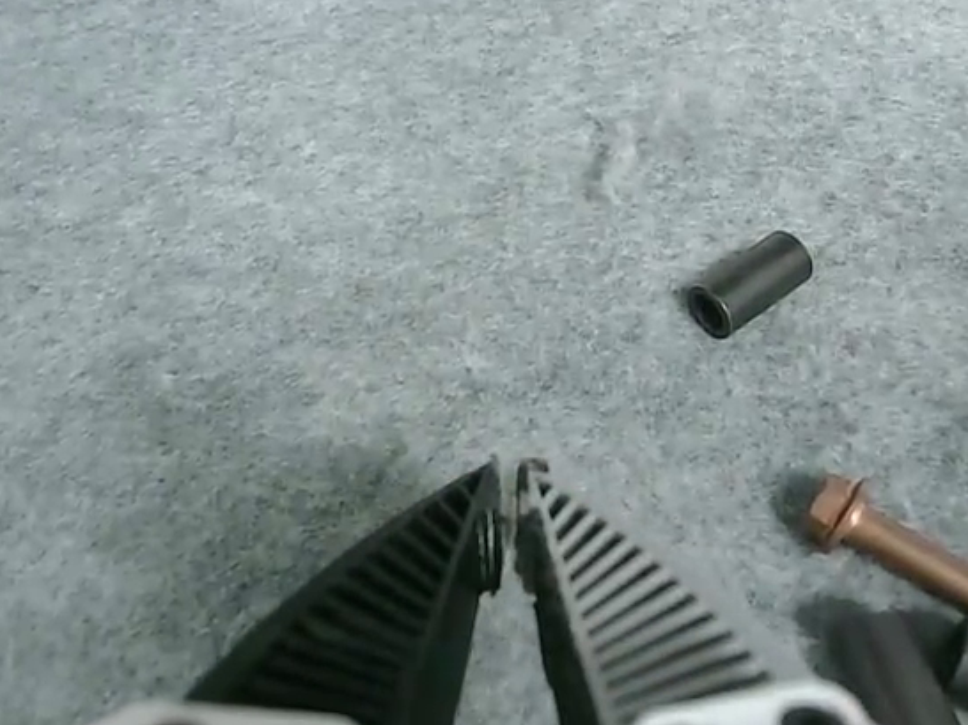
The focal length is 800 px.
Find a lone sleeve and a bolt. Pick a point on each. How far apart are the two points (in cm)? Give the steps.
Lone sleeve: pixel (747, 282), depth ≈ 22.9 cm
Bolt: pixel (940, 575), depth ≈ 18.0 cm
Offset in the image plane ≈ 7.7 cm
Depth offset = 22.9 - 18.0 = 4.9 cm
Total distance = sqrt(offset in the image plane^2 + depth offset^2) = sqrt(7.7^2 + 4.9^2) = 9.1 cm
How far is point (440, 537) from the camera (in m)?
0.110
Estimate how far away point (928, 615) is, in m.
0.182
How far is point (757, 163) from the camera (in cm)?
27.9
